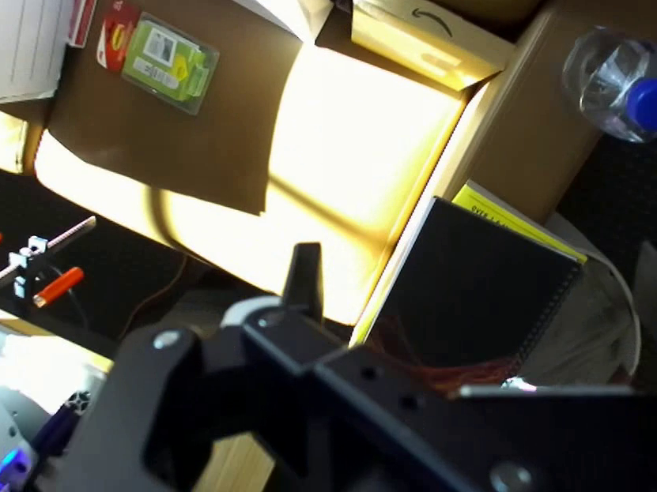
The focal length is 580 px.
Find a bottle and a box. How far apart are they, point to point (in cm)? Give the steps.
Bottle: at (617, 80), depth ≈ 37.3 cm
Box: at (20, 27), depth ≈ 73.6 cm
Gap in the image plane ≈ 62.4 cm
Depth gap = 73.6 - 37.3 = 36.3 cm
Distance = √(gap in the image plane² + depth gap²) = √(62.4² + 36.3²) = 72.2 cm
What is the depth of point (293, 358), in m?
0.10
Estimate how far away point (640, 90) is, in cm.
34.6
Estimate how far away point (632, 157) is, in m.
1.19
